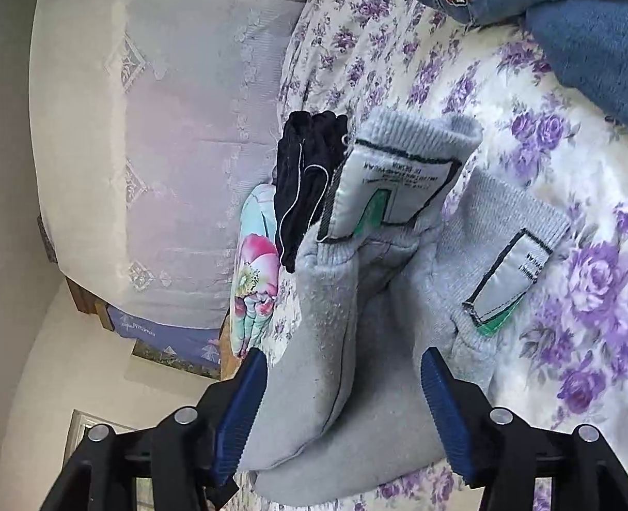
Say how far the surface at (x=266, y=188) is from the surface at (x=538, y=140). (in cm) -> 95.1 cm.
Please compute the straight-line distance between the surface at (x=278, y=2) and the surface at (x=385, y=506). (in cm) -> 91.6 cm.
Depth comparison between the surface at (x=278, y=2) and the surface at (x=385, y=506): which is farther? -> The surface at (x=278, y=2).
